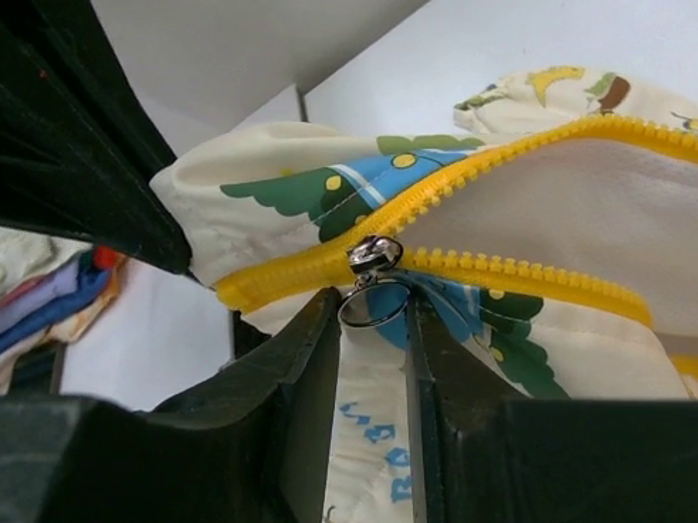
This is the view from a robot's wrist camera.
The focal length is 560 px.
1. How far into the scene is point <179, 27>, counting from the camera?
64.9 centimeters
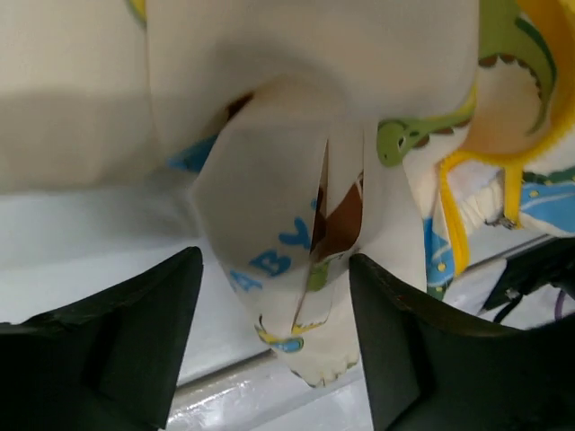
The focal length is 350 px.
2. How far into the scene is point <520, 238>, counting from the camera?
28.5 centimeters
